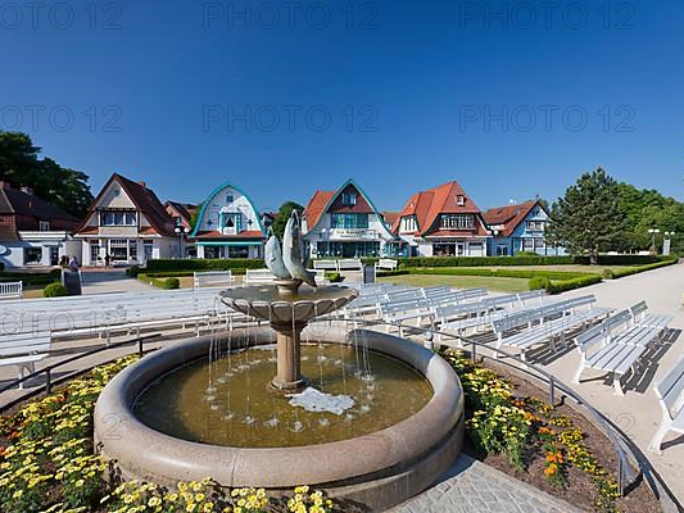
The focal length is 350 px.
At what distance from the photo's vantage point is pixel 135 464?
3.27 m

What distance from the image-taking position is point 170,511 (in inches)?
110

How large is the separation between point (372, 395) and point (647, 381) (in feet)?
18.0

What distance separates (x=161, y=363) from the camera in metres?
5.91

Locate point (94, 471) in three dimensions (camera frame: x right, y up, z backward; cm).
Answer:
(-247, -214, -336)

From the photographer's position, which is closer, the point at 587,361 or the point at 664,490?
the point at 664,490

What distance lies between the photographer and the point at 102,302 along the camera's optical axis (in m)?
10.5

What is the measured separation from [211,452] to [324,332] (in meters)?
5.18

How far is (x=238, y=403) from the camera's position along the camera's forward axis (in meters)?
5.21

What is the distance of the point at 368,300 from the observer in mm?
12242

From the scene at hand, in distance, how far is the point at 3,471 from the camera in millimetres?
3700

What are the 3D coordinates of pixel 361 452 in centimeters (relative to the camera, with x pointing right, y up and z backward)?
(17, -182, -324)

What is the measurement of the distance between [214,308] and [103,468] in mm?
7193

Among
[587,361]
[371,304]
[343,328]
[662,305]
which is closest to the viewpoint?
[587,361]

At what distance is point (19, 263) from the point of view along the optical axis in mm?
35348

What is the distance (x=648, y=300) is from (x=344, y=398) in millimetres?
17486

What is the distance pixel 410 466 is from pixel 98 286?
23.2 meters

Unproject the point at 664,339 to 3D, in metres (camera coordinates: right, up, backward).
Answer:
(8.77, -2.26, -9.85)

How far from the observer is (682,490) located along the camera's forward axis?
3.85m

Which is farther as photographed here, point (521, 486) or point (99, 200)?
point (99, 200)

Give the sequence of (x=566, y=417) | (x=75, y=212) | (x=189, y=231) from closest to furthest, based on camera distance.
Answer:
(x=566, y=417), (x=189, y=231), (x=75, y=212)

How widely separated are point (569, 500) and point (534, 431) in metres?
1.19

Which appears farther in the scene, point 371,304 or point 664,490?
point 371,304
